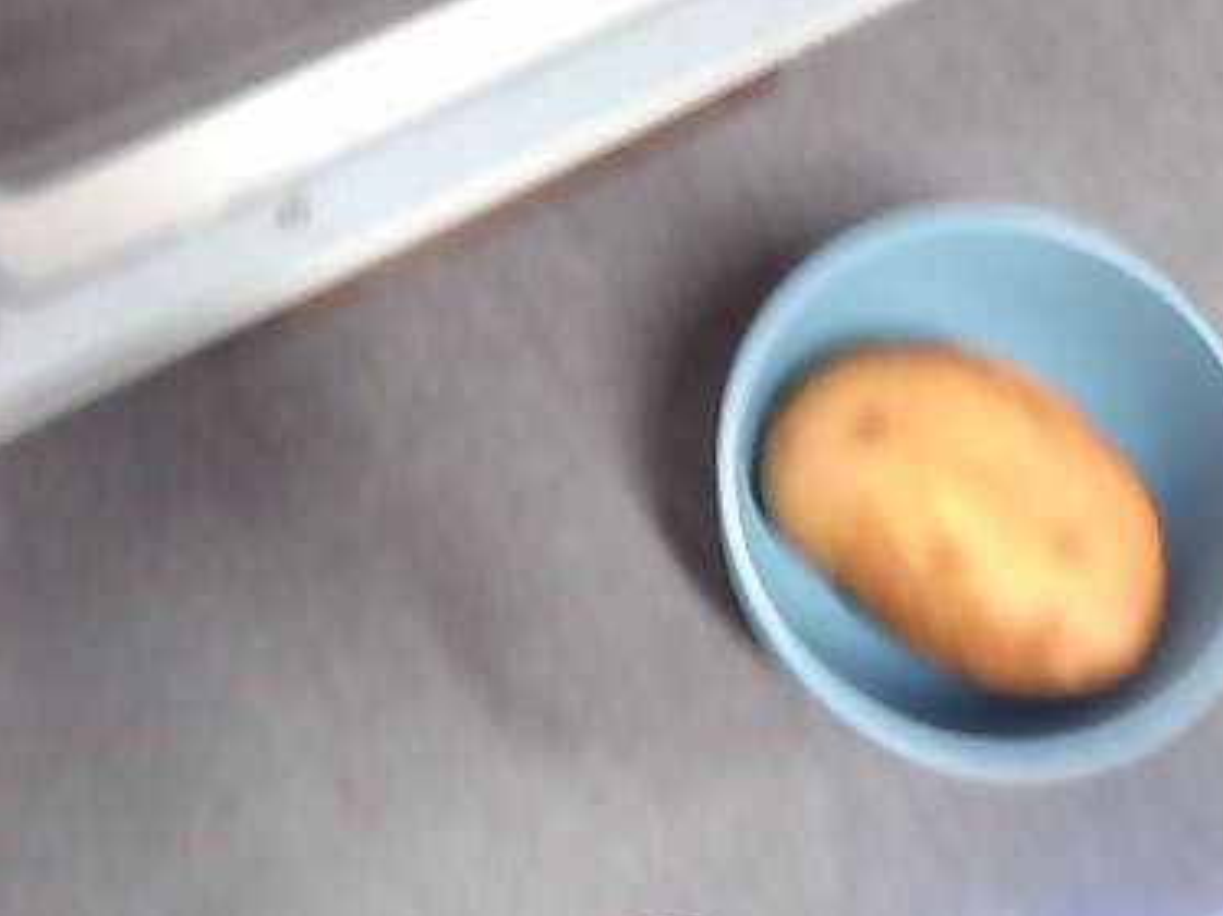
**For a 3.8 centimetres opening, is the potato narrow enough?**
no

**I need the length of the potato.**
9.2 centimetres

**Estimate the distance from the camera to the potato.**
30.1 centimetres

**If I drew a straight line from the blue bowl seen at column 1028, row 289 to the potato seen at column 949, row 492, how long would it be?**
6.1 centimetres

